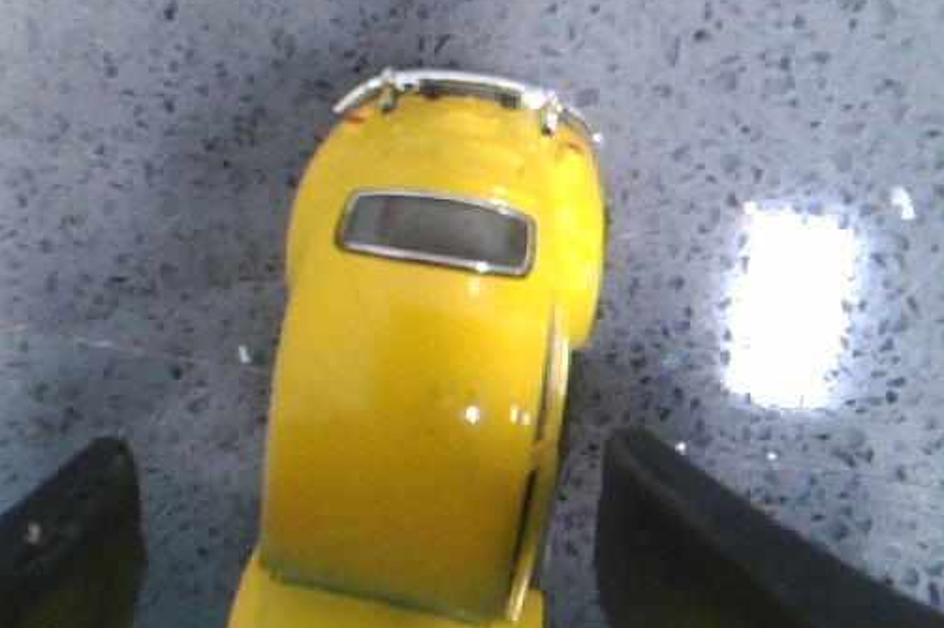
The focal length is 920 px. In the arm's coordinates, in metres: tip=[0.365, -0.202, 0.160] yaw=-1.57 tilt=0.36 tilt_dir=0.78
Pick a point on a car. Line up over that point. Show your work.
Car: at (448, 220)
Where the gripper would land: (357, 545)
Gap right in the picture ≈ 0.010 m
Gap up in the picture ≈ 0.041 m
Picture right, in the arm's axes = (cos(yaw), sin(yaw)) = (cos(-1.57), sin(-1.57)) = (0.001, -1.000)
Picture up, in the arm's axes = (-sin(yaw), cos(yaw)) = (1.000, 0.001)
Move = gap right · picture right + gap up · picture up = 0.010 · (0.001, -1.000) + 0.041 · (1.000, 0.001) = (0.041, -0.010) m
New position = tip + move = (0.365, -0.202) + (0.041, -0.010) = (0.406, -0.212) m
Distance to move = √(0.041² + (-0.010)²) = 0.042 m
Lined up already (within 0.02 m)? 0.042 ≥ 0.02, so no
